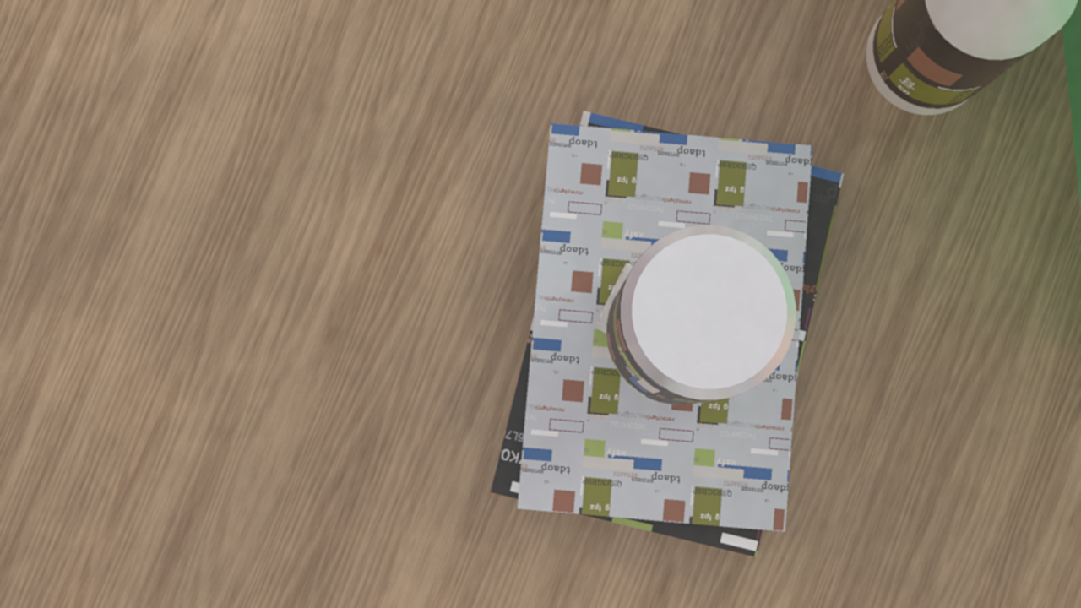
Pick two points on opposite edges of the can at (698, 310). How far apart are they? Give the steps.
Real span ≈ 6.5 cm
Opposite edges: (685, 228), (714, 400)
Span in pixels = √((714 − 685)² + (400 − 228)²) = 174 px
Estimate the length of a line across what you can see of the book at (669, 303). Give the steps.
Real span ≈ 18.3 cm
Opposite edges: (651, 519), (684, 135)
Span in pixels = √((684 − 651)² + (519 − 135)²) = 385 px
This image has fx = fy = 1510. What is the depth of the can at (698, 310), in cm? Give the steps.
Depth = focal length × real span / span in pixels = 1510 × 6.5 / 174 = 56.4 cm
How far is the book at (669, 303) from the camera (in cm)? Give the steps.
Depth = focal length × real span / span in pixels = 1510 × 18.3 / 385 = 71.8 cm
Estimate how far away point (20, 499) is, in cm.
74.0
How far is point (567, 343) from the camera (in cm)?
71.4
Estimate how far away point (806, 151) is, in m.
0.722
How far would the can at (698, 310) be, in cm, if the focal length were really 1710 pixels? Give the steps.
Depth = focal length × real span / span in pixels = 1710 × 6.5 / 174 = 63.9 cm
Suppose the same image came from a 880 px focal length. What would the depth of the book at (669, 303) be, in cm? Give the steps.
Depth = focal length × real span / span in pixels = 880 × 18.3 / 385 = 41.8 cm
